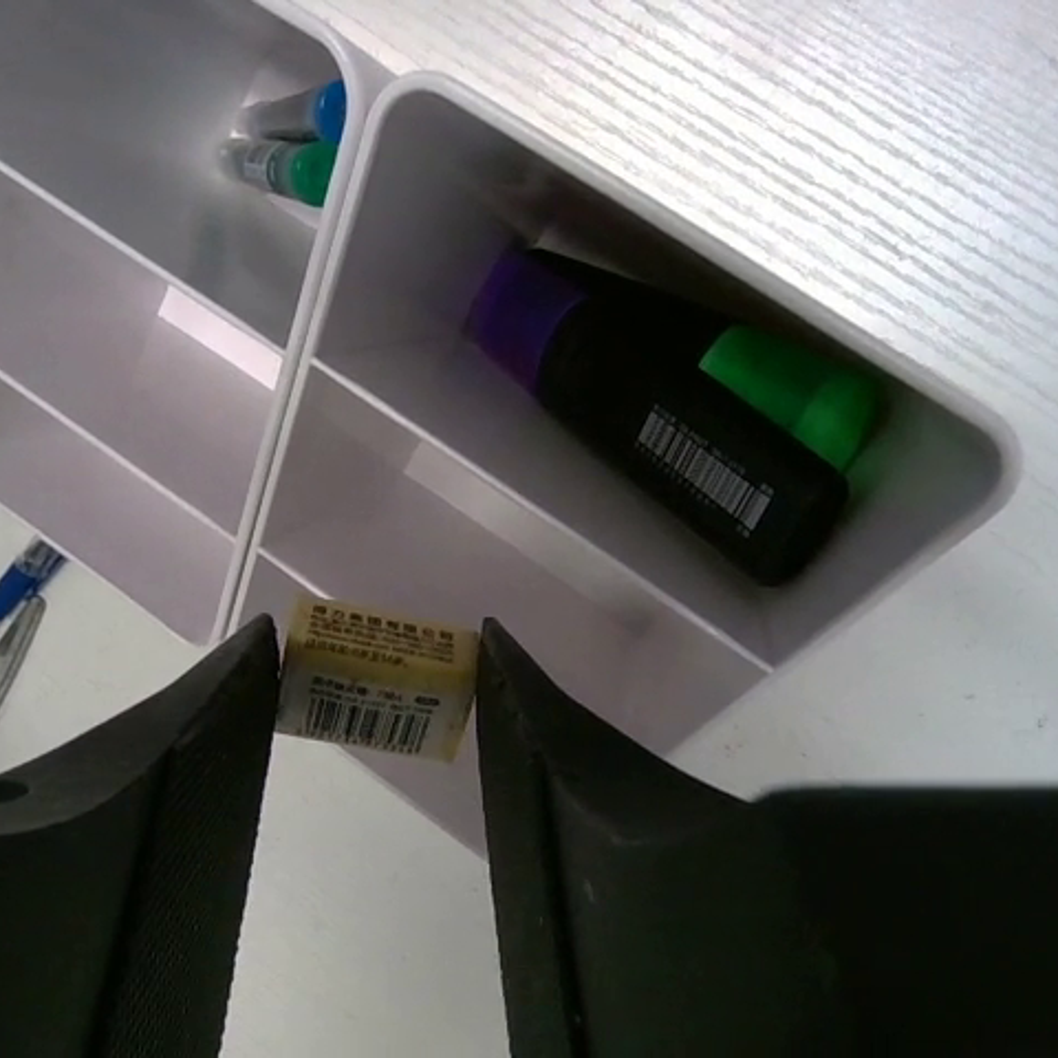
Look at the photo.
Physically, the green cap @ (812, 395) is about 3.5 centimeters in length.
The scene depth at the green cap @ (812, 395) is 15.8 centimeters.
The photo places the blue pen @ (38, 563) at a depth of 32.1 centimeters.
